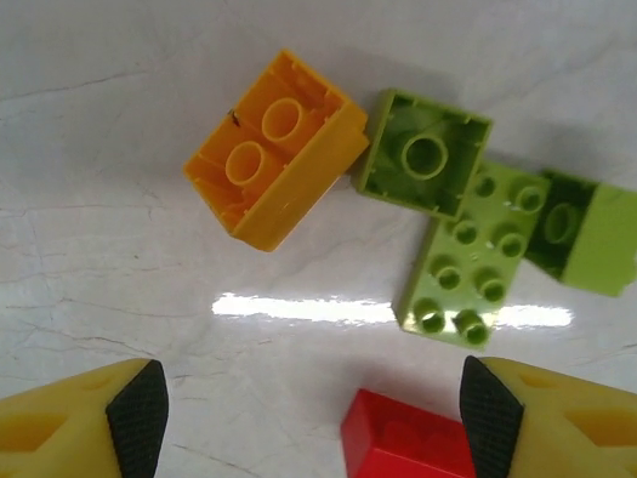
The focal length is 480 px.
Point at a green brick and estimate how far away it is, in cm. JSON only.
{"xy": [422, 155], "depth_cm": 14.3}
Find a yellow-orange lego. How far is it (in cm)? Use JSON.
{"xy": [290, 137], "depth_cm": 12.8}
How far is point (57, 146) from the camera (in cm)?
15.5
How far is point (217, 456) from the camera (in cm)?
18.1
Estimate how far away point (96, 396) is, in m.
0.073
